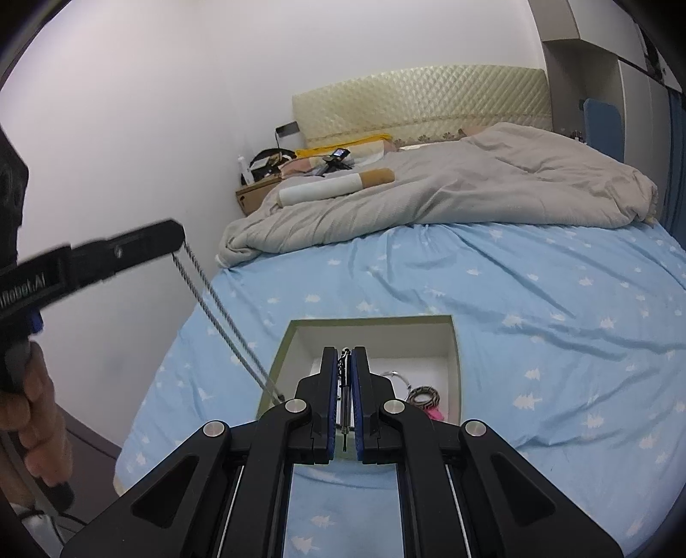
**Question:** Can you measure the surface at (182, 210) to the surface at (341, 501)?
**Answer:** approx. 141.6 cm

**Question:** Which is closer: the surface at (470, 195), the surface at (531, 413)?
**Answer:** the surface at (531, 413)

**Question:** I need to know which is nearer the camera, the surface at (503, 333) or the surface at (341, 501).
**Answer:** the surface at (341, 501)

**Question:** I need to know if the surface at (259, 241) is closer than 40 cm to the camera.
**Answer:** no

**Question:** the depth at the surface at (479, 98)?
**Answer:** approx. 116.8 cm

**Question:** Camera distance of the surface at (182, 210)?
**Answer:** approx. 117.6 cm

